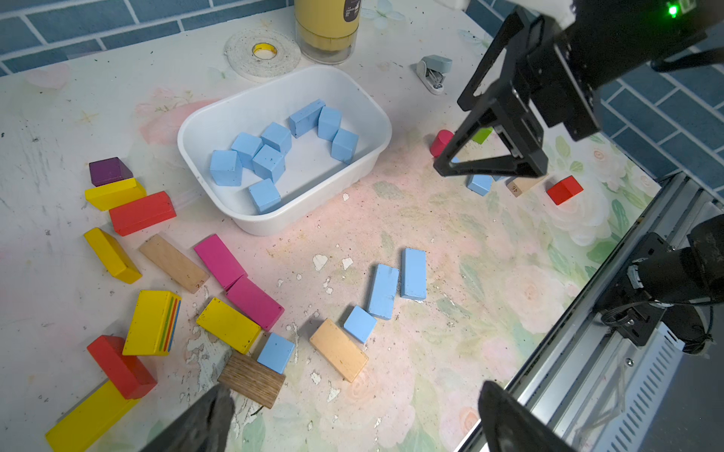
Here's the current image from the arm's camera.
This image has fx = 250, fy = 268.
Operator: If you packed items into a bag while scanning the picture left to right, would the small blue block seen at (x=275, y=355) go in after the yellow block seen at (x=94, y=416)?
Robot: Yes.
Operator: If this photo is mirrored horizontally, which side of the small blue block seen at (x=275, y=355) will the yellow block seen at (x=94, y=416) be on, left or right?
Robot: Right.
